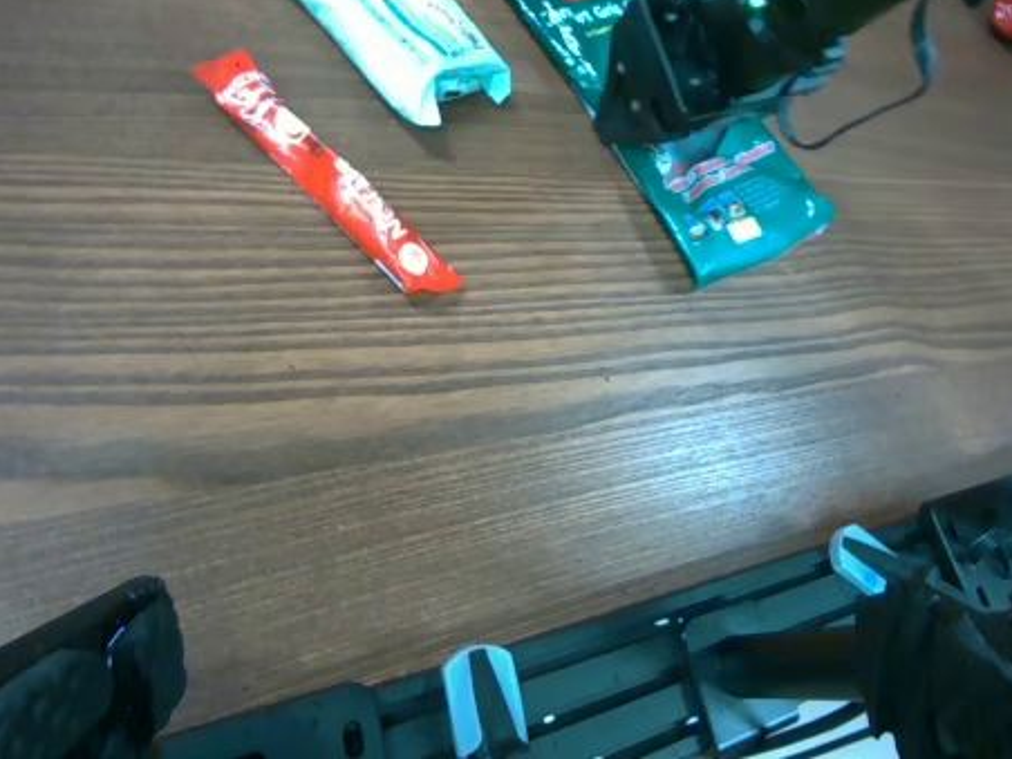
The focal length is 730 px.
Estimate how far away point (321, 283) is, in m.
0.33
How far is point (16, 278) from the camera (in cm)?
27.7
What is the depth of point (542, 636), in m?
0.30
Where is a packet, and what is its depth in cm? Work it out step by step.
Pixel: (336, 186)
Edge pixels: (215, 59), (435, 292)
Size in pixels = sqrt((435 - 215)**2 + (292 - 59)**2) = 320 px
True size ~ 14.9 cm
Distance from the camera = focal length * true size / size in pixels = 730 * 14.9 / 320 = 34.0 cm
